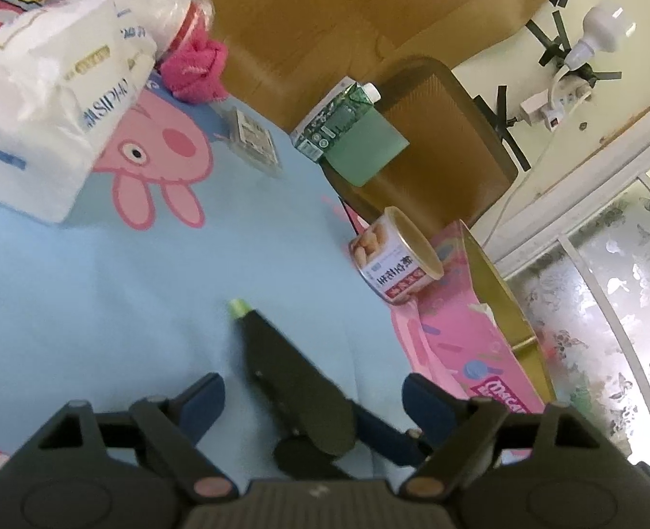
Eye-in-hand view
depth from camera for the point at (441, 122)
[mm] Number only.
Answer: 521
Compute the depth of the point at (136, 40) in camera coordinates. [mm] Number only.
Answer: 179
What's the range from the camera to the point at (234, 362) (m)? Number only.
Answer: 0.167
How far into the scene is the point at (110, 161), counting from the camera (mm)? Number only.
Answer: 178
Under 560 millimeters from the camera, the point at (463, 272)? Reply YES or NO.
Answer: YES
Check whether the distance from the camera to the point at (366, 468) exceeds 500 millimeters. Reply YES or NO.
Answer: NO
